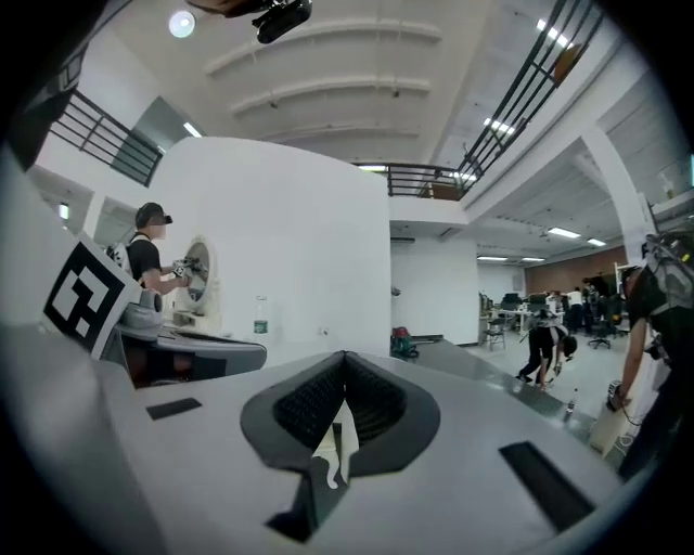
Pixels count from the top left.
3D distance between the surface at (x=441, y=197) and the surface at (x=476, y=216):
3 feet.
